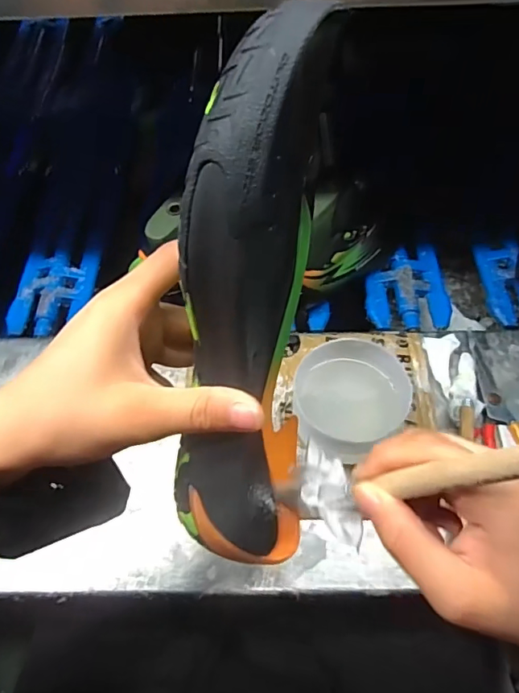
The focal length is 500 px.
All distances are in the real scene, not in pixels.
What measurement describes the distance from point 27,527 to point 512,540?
22.1 cm

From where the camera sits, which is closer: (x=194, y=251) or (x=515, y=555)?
(x=194, y=251)

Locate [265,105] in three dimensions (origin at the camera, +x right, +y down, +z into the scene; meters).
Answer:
(0.002, -0.072, 0.144)

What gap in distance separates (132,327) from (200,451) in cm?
6.2

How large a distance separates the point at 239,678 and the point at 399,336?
0.364m

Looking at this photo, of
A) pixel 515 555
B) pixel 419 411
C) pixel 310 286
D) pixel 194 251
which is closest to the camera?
pixel 194 251

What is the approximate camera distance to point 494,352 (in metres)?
0.515

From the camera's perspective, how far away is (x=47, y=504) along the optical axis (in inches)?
10.08

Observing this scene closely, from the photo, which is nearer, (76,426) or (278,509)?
(76,426)

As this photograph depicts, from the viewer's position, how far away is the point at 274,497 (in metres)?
0.286

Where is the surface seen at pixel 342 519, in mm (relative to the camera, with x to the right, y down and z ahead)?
(40, 84, 254)

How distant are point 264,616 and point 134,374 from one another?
1.525ft

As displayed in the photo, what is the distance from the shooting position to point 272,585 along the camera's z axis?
421 mm

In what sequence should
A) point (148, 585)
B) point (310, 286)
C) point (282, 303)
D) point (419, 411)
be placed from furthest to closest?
point (310, 286) → point (419, 411) → point (148, 585) → point (282, 303)

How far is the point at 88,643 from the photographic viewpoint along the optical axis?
50.6 cm

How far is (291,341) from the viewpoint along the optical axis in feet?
1.681

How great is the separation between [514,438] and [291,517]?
28.7 centimetres

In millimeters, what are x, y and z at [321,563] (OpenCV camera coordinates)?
(50, 176, 427)

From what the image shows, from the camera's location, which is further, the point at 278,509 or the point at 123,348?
the point at 278,509

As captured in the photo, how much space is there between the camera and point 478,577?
0.650 feet

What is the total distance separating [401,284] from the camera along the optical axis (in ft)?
1.941

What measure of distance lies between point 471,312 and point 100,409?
60.9 centimetres

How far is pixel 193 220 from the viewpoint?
165 millimetres
